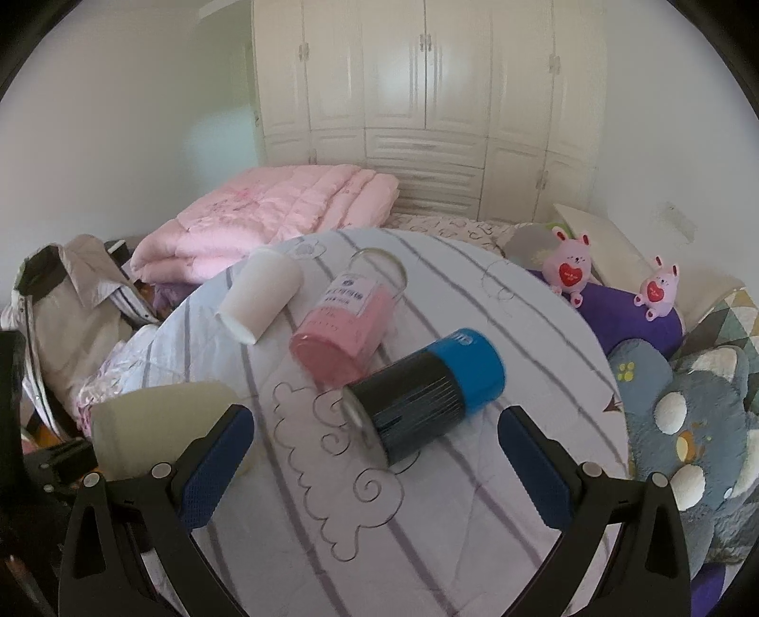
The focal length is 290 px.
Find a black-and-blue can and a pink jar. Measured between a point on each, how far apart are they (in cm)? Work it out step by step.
Black-and-blue can: at (412, 401), depth ≈ 17.4 cm
Pink jar: at (336, 341), depth ≈ 21.3 cm
Difference in the image plane ≈ 6.2 cm
Depth difference = 21.3 - 17.4 = 3.9 cm
Straight-line distance = sqrt(difference in the image plane^2 + depth difference^2) = sqrt(6.2^2 + 3.9^2) = 7.3 cm
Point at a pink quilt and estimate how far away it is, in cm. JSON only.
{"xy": [267, 204], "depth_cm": 101.7}
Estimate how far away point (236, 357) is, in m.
0.276
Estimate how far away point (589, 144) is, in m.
1.203
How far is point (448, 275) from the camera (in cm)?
36.5
